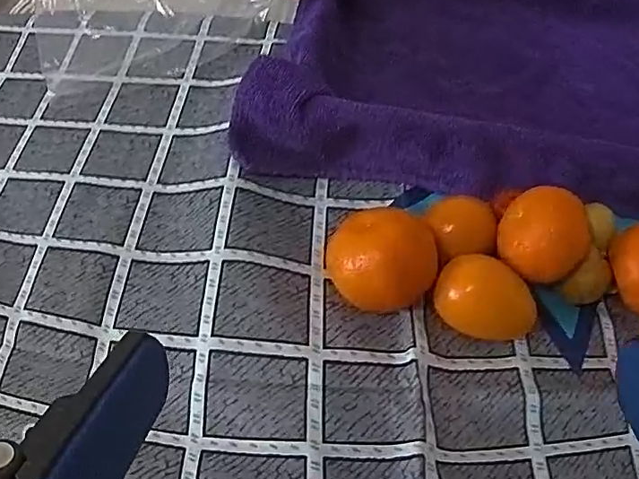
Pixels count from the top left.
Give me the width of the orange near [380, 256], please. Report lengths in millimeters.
43 millimeters.
